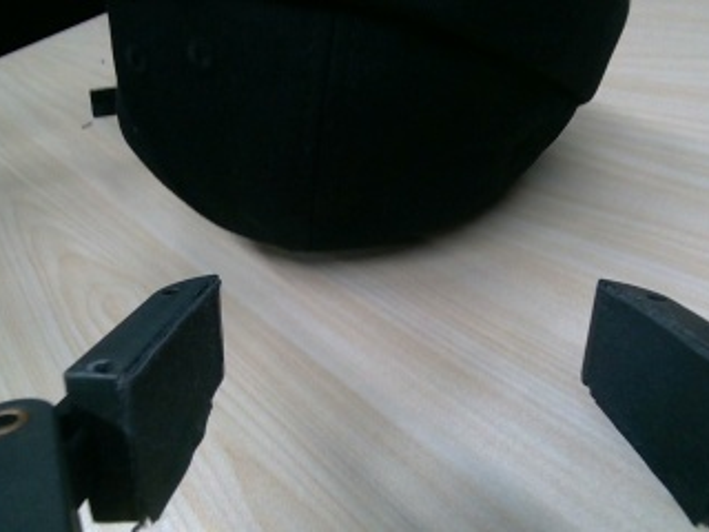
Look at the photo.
In the real scene, pixel (16, 431) and pixel (34, 187) are separated by 30.3 centimetres, point to point.
In the real scene, pixel (681, 47) and pixel (570, 340) are separated by 22.2 centimetres, point to point.
In the real scene, pixel (364, 307) and pixel (641, 145) are separated by 14.9 centimetres, point to point.
